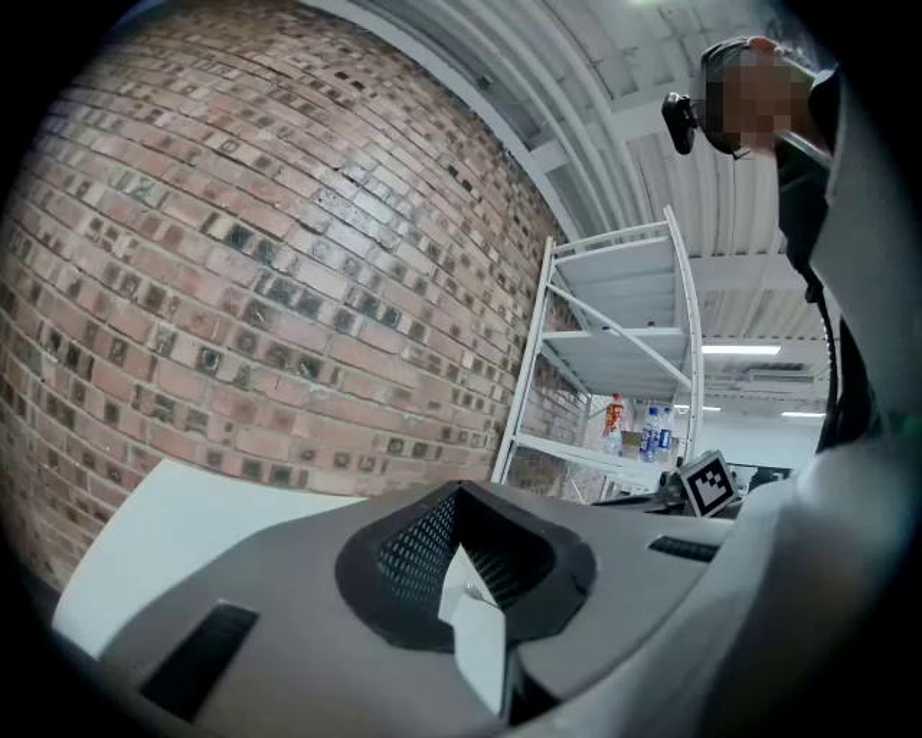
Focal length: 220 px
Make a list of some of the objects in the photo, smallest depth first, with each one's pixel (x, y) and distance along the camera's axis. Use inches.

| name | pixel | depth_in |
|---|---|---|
| clear plastic water bottle | [650, 436] | 24.5 |
| clear plastic water bottle | [612, 443] | 24.8 |
| orange bottle | [612, 420] | 25.8 |
| white metal shelf | [631, 290] | 37.0 |

